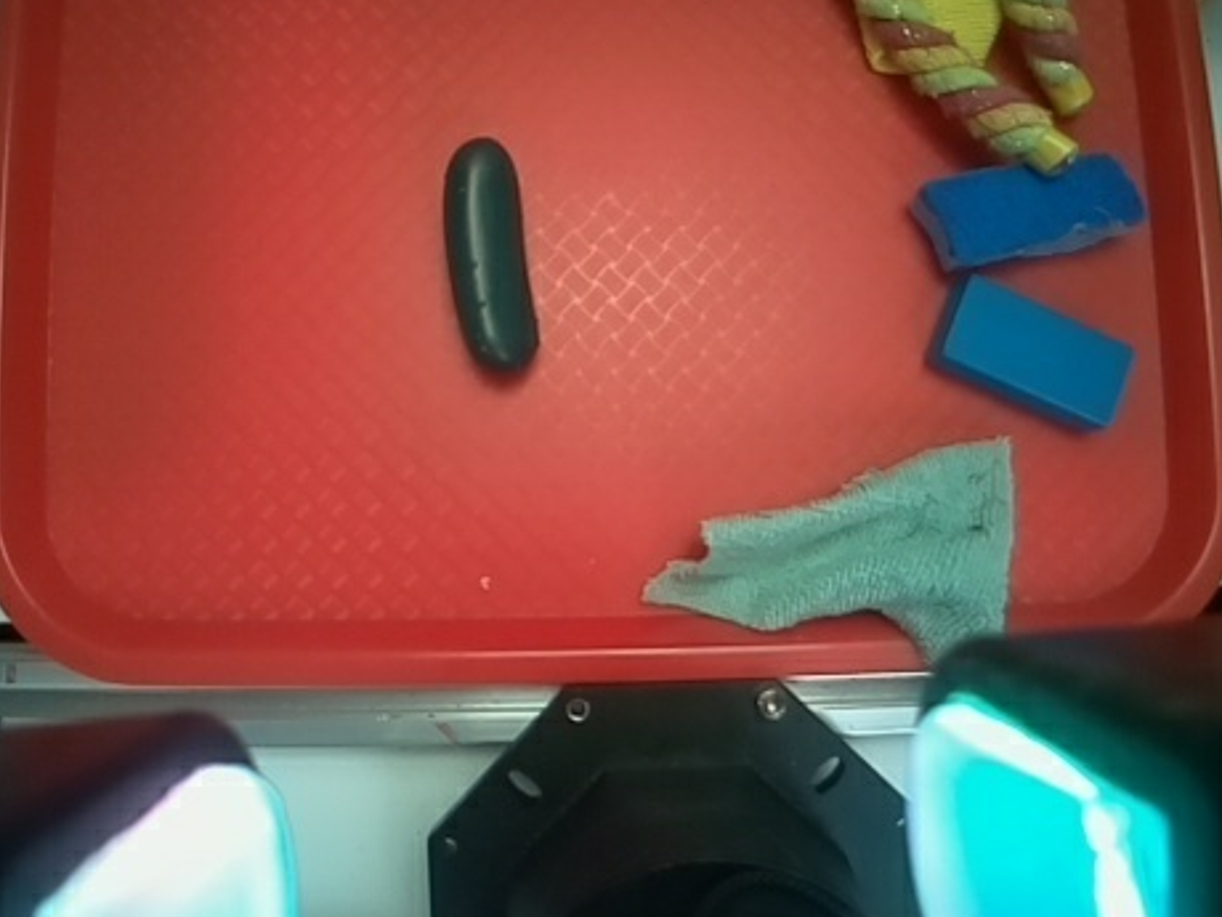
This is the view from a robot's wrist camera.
[request] Work out how long the dark green cucumber-shaped toy is.
[reply] 71 millimetres
[request] Please work out how wide the dark green cucumber-shaped toy is.
[reply] 23 millimetres
[request] What distance separates the red plastic tray from the camera?
[reply] 279 millimetres
[request] At what distance from the camera does the dark green cucumber-shaped toy appear?
[reply] 264 millimetres
